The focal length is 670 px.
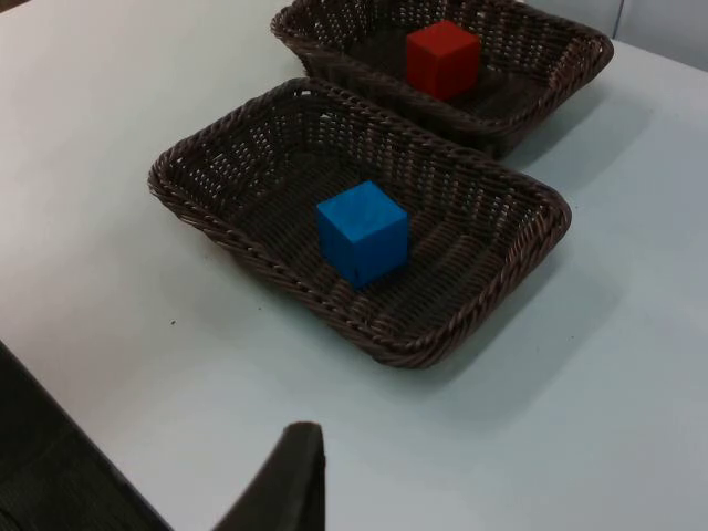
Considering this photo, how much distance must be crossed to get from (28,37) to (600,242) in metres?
0.696

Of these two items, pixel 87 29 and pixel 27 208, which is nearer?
pixel 27 208

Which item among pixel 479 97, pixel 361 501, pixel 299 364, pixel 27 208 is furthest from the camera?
pixel 479 97

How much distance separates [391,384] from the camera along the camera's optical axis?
0.462m

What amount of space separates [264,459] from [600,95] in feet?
1.625

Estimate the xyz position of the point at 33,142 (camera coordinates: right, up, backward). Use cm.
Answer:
(-31.3, 14.0, -66.9)

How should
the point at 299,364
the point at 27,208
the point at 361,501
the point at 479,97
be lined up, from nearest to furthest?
the point at 361,501 → the point at 299,364 → the point at 27,208 → the point at 479,97

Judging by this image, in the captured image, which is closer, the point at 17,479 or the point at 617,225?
the point at 617,225

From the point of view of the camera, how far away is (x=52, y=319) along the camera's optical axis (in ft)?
1.694

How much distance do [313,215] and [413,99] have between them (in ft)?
0.428

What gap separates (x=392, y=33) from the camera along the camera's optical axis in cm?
74.7

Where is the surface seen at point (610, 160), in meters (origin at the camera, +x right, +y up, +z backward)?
(0.232, 0.111, -0.611)

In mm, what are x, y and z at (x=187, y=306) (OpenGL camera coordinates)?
(-126, -17, -518)

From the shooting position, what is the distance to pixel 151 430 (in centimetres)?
44.7

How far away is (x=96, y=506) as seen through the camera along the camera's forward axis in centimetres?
116.7

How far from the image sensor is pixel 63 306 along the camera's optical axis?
52.4 cm

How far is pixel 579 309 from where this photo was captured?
0.499 meters

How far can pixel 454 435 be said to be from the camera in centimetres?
43.4

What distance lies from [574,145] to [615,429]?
29.9cm

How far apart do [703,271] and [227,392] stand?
14.44 inches

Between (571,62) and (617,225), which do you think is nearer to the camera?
(617,225)

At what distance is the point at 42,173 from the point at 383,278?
0.351 metres

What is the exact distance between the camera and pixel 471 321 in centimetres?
42.1
